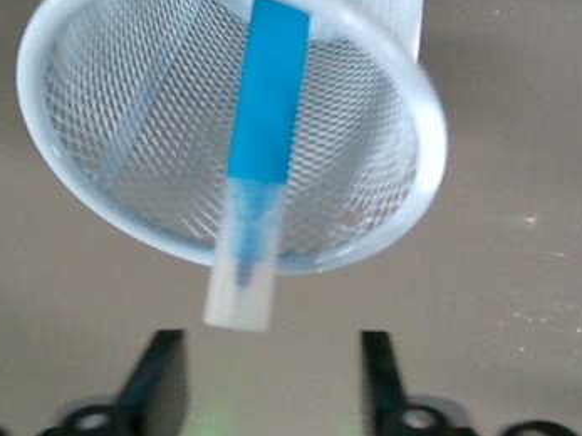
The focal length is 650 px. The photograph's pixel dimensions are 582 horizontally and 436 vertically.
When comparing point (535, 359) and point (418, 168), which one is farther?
point (535, 359)

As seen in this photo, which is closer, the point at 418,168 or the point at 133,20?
the point at 418,168

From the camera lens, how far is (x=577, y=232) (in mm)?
278

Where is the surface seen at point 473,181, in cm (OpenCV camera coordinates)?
(7.6, -1.5, 26.8)

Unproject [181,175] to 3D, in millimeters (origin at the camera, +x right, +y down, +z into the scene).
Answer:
(-30, -12, 177)

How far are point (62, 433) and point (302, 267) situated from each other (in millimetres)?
70

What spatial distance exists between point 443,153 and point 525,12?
0.344ft

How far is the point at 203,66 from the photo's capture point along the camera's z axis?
0.197 metres

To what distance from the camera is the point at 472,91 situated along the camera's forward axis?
0.233m

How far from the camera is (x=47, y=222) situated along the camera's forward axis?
1.144 ft

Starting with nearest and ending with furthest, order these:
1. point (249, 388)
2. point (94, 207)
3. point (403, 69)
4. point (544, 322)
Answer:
point (403, 69) < point (94, 207) < point (544, 322) < point (249, 388)

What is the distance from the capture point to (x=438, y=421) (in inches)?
4.68

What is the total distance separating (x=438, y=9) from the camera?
210 millimetres

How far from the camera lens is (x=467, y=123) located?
0.245 m

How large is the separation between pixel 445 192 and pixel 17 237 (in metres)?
0.237

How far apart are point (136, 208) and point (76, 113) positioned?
28mm

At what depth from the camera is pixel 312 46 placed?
21.7 cm

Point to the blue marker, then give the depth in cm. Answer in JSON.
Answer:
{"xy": [267, 103], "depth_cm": 15.3}
